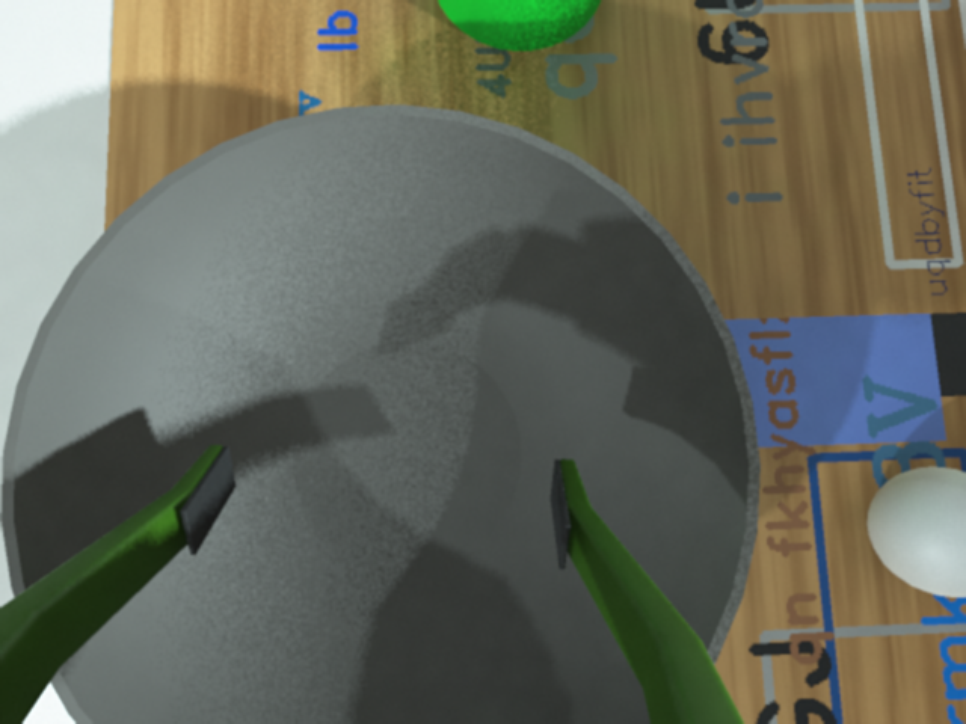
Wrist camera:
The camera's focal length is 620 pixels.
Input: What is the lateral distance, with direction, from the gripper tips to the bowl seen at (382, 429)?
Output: left by 1 centimeter
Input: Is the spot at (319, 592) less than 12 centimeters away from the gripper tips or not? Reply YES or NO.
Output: YES
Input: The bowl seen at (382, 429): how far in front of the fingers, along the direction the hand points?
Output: roughly 4 centimeters
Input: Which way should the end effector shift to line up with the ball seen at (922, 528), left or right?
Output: right
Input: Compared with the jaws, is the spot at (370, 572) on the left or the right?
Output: left
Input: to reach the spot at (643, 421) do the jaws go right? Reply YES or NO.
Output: YES
